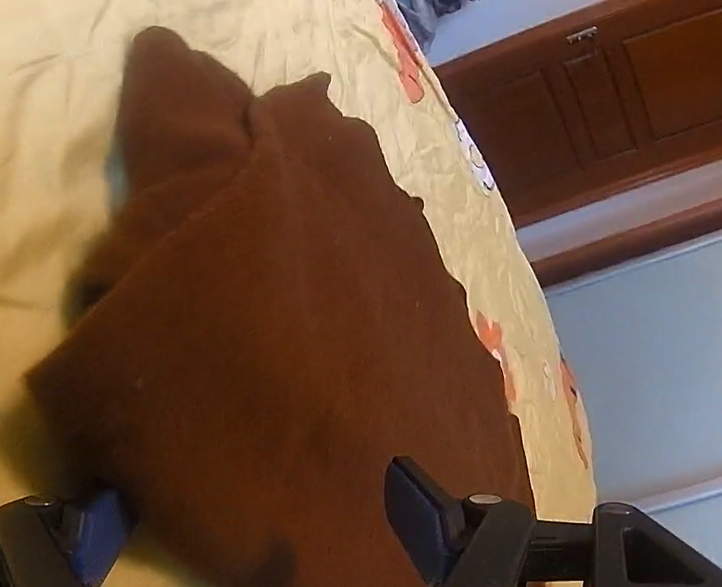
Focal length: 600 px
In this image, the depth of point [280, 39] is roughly 32.6 centimetres.
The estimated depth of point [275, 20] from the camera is 32.8 centimetres.
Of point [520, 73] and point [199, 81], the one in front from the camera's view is point [199, 81].
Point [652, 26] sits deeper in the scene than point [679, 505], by 120.0 centimetres.
